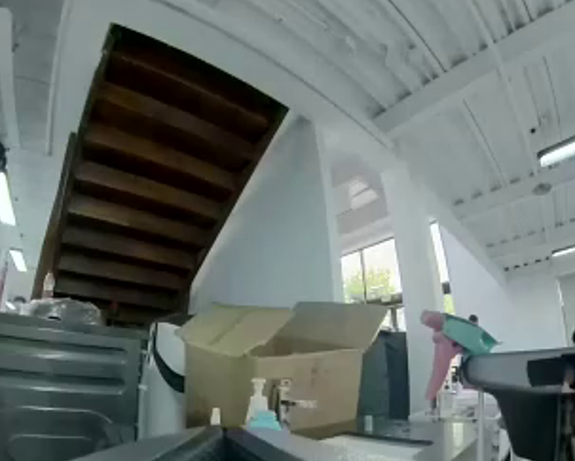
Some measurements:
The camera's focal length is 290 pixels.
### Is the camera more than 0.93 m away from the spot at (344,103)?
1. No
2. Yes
2

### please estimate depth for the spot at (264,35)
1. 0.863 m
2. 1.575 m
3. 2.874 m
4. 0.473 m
2

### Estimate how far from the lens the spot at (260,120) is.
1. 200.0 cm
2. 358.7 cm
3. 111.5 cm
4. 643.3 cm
1

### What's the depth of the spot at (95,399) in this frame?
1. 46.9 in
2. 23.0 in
2

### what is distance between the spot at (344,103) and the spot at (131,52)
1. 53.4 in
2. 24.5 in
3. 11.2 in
1

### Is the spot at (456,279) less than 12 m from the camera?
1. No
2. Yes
2

